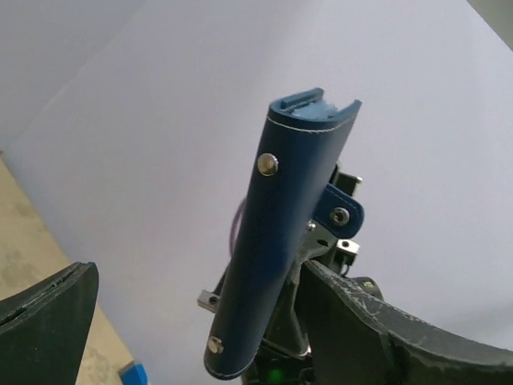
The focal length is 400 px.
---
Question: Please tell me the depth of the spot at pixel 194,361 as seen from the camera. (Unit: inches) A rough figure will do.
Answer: 30 inches

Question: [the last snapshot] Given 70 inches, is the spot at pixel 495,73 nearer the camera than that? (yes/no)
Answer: yes

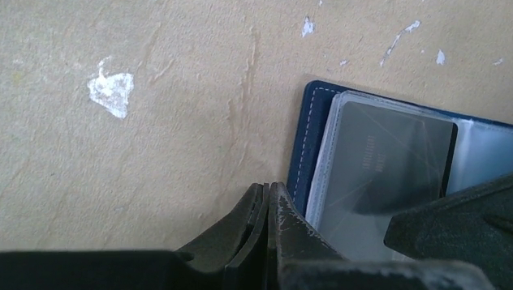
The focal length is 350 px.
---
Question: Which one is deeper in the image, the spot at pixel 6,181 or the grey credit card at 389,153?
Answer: the grey credit card at 389,153

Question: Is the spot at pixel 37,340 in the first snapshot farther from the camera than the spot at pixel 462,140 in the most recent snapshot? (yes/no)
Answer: no

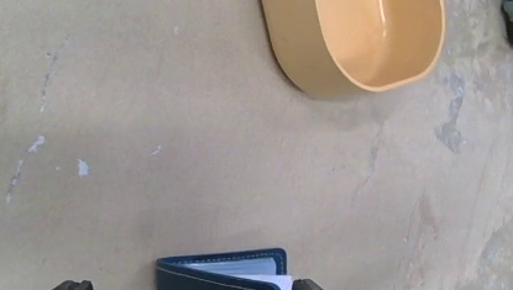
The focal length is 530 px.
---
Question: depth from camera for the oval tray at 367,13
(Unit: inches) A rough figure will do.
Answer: 13 inches

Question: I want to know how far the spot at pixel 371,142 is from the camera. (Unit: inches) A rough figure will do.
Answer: 13 inches

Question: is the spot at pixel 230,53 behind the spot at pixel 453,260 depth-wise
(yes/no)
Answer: no

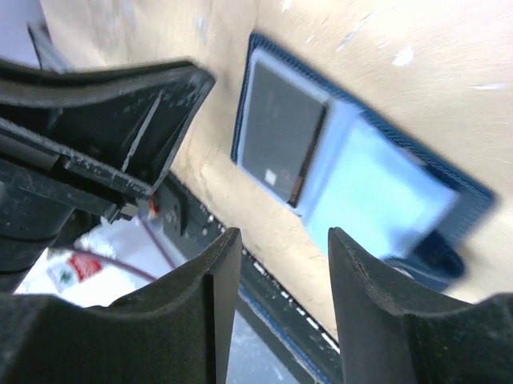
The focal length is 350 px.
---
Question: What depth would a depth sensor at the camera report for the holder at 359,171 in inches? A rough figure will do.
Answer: 7 inches

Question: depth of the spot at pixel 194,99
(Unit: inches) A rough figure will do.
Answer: 8 inches

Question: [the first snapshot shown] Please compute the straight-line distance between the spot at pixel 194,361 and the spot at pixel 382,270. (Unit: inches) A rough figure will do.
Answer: 16 inches

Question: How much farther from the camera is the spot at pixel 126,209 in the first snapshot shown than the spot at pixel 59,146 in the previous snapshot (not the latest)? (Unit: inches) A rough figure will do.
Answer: 23 inches

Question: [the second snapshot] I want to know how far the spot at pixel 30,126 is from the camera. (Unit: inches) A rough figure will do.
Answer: 5 inches

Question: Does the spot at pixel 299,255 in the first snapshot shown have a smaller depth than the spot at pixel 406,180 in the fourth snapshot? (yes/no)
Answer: no

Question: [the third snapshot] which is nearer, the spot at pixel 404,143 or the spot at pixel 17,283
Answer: the spot at pixel 17,283

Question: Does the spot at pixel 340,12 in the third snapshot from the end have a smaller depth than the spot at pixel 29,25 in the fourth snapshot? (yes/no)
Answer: yes

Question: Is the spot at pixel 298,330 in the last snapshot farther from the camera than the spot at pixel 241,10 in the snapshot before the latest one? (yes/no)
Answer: yes

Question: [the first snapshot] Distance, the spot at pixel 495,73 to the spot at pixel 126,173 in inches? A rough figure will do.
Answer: 28 inches

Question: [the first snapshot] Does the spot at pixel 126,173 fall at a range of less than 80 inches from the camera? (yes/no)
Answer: yes

